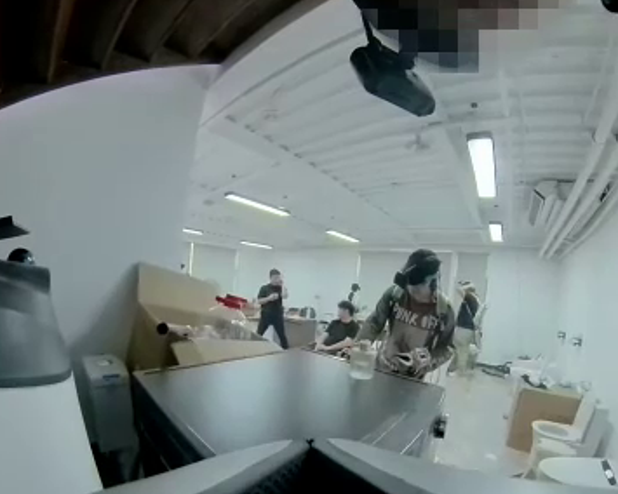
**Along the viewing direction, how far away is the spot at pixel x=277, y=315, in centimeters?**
Looks like 432.4 cm.

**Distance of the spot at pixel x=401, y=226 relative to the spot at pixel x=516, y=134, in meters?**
~3.033 m

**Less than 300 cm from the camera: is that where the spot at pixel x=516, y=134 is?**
Yes.

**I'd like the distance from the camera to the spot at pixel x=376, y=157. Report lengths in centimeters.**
About 294.7 cm from the camera.

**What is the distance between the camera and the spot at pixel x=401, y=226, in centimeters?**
Roughly 492.7 cm from the viewpoint.

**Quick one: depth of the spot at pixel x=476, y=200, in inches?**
Roughly 124.5 in.

